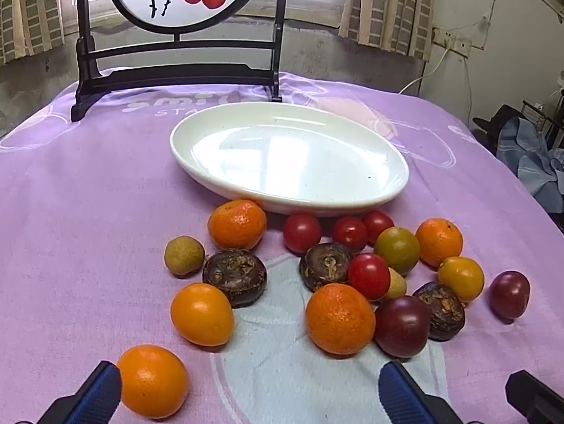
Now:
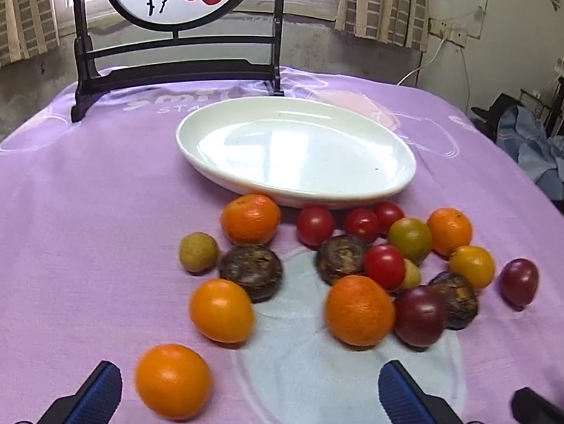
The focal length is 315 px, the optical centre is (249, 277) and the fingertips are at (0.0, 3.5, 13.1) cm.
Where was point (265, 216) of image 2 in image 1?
[251, 221]
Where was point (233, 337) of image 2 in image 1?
[212, 340]
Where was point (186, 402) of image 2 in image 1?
[163, 403]
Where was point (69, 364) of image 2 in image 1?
[55, 362]
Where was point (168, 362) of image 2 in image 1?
[145, 363]
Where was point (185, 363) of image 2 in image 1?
[163, 364]
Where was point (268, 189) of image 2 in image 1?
[256, 195]
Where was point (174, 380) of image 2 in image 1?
[151, 381]
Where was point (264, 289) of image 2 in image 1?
[246, 294]
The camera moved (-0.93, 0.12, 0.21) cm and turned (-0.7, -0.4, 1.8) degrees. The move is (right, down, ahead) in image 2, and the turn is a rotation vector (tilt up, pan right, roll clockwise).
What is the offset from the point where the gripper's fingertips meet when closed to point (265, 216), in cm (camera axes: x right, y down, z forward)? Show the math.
Match in image 1: (251, 221)
Lens distortion: small
Without the rotation = (251, 221) rotated by (0.7, 0.4, -1.8) degrees = (251, 217)
Parallax in x = 251 - 265 = -14 px
Pixels from centre = 251 - 249 = 2 px
Depth = (focal length * move right - pixels from centre * move ahead) / parallax = (315 * (-0.93) - 2 * 0.21) / (-14) = (-292.95 - 0.42) / (-14) = -293.37 / (-14) = 21.0 cm
Right of the camera = (x - centre x) * depth / focal length = (265 - 249) * 21.0 / 315 = 1.1 cm
Down from the camera = (y - centre y) * depth / focal length = (216 - 277) * 21.0 / 315 = -4.1 cm
Offset = (right, down, depth) - fingertips = (1.1, -4.1, 21.0) - (0.0, 3.5, 13.1) = (1.1, -7.6, 7.9) cm
Between the fingers? no
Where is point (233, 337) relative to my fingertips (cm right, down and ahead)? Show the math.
Match in image 1: (212, 340)
Lens distortion: small
Without the rotation = (212, 340) rotated by (0.7, 0.4, -1.8) degrees = (216, 337)
Parallax in x = 216 - 233 = -17 px
Pixels from centre = 216 - 249 = -33 px
Depth = (focal length * move right - pixels from centre * move ahead) / parallax = (315 * (-0.93) - (-33) * 0.21) / (-17) = (-292.95 - (-6.93)) / (-17) = -286.02 / (-17) = 16.8 cm
Right of the camera = (x - centre x) * depth / focal length = (233 - 249) * 16.8 / 315 = -0.9 cm
Down from the camera = (y - centre y) * depth / focal length = (337 - 277) * 16.8 / 315 = 3.2 cm
Offset = (right, down, depth) - fingertips = (-0.9, 3.2, 16.8) - (0.0, 3.5, 13.1) = (-0.9, -0.3, 3.7) cm
Between the fingers? no
